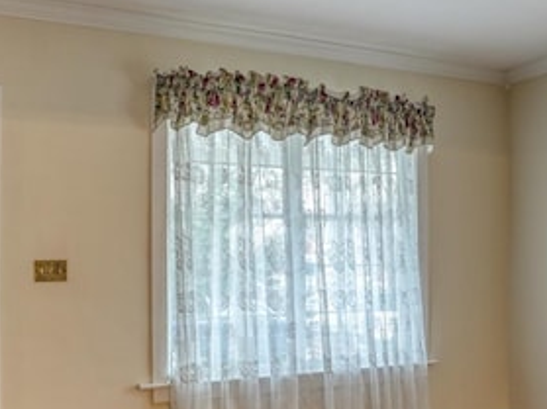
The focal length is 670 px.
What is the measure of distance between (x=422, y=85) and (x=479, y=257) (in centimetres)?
131

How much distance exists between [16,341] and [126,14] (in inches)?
74.5

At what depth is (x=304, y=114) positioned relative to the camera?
13.7 feet

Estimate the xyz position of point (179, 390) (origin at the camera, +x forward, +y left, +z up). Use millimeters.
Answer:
(3825, 535, -1078)

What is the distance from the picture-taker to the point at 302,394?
4.09 m

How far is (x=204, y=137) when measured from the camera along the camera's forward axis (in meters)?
3.99

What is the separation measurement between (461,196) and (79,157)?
260 centimetres

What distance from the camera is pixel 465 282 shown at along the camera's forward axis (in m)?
4.72

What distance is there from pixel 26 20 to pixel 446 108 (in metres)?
2.72

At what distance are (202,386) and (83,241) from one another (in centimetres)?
106

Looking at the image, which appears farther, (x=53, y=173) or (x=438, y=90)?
(x=438, y=90)

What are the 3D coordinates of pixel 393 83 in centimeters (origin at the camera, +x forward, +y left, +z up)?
(458, -82, 81)

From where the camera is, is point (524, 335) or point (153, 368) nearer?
point (153, 368)

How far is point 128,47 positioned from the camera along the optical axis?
397cm

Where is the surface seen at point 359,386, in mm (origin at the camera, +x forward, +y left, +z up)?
(4203, -562, -1183)

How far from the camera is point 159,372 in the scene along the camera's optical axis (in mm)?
3851

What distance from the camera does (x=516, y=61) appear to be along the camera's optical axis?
471cm

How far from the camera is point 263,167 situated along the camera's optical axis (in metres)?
4.10

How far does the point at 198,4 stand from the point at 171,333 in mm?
1849

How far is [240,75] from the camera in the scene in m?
4.06

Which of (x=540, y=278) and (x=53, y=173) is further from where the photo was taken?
(x=540, y=278)
